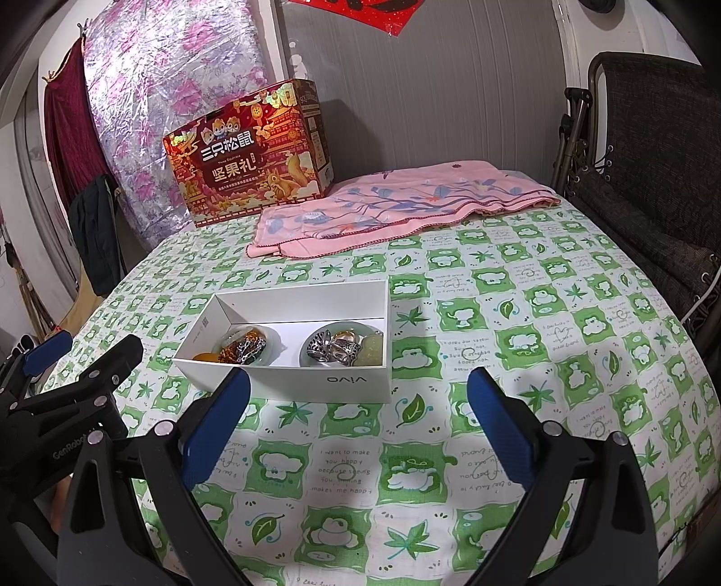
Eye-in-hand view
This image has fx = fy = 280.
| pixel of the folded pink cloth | column 397, row 208 |
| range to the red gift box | 513 millimetres. |
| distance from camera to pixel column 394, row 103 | 591 millimetres. |
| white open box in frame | Yes. |
